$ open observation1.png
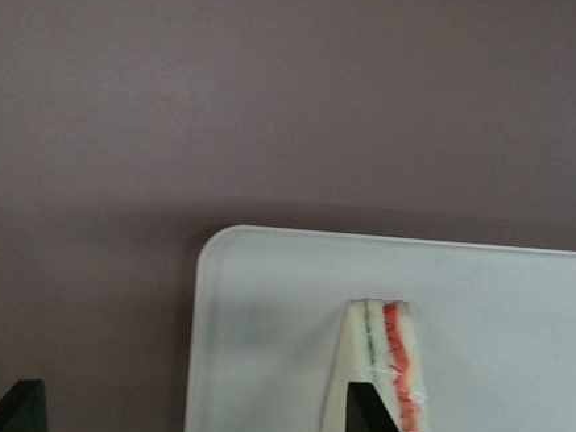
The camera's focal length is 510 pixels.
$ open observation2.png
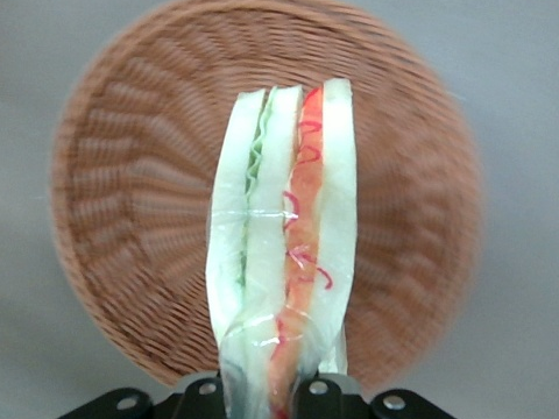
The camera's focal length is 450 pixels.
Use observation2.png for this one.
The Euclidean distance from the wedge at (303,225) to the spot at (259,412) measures 5.7 cm.
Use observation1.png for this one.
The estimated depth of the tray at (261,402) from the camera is 41.2 cm.
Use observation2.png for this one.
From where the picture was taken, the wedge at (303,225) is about 14.6 cm away.
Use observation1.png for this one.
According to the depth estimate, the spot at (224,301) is 39.5 cm from the camera.
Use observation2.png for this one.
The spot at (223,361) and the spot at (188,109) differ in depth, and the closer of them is the spot at (223,361).
